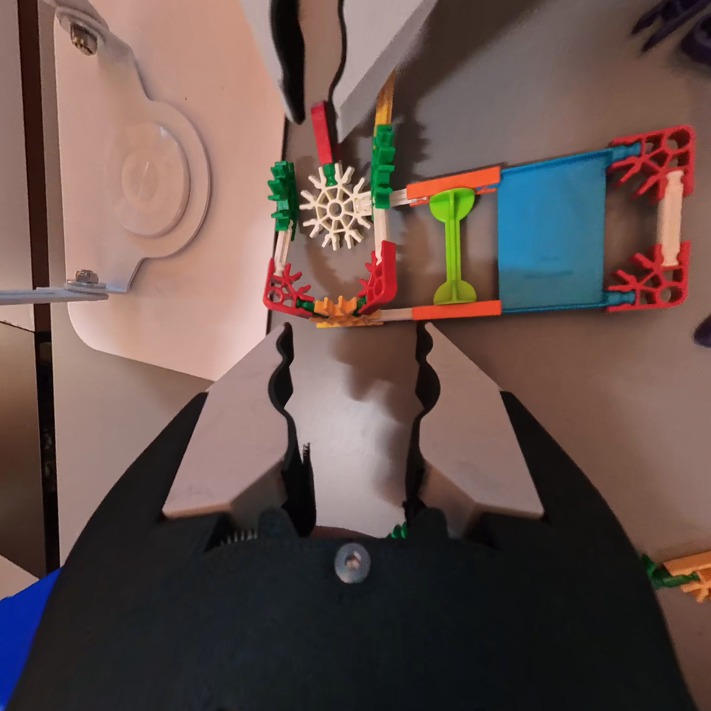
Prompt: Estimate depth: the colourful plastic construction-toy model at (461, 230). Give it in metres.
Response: 0.140 m

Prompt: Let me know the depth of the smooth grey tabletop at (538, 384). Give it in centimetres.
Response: 14.1 cm

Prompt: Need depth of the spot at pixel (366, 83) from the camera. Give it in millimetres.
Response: 101 mm

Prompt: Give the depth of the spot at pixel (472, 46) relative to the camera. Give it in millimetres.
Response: 128 mm

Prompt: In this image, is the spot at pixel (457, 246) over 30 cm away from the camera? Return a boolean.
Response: false

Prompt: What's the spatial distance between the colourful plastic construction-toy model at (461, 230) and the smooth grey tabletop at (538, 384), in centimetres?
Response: 8.1 cm

